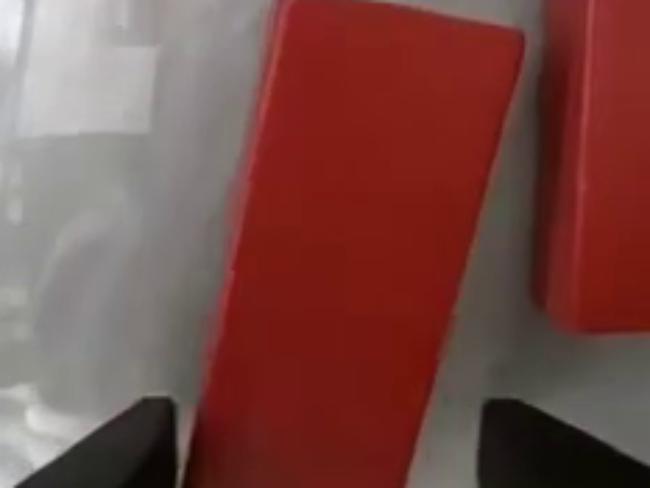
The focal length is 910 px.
### What is the distance between the camera and the surface at (397, 469)? Give it in inches. Roughly is fine. Reply in plain English.
4 in.

### How far does the camera sit from the red bar @ (338, 310)? Give it in inches. Roughly is fine. Reply in plain English.
About 4 in.

### How far back from the lens is the surface at (65, 405)? Give it in inches. Roughly is fine. Reply in plain English.
I'd estimate 4 in.

### Guess how far the surface at (71, 302) is from the lens. Give it in inches. Roughly is fine. Reply in plain English.
The camera is 4 in from the surface at (71, 302).

### Need the farther of the surface at (358, 32) and the surface at (76, 430) from the camera. Reply in plain English.
The surface at (76, 430) is deeper.

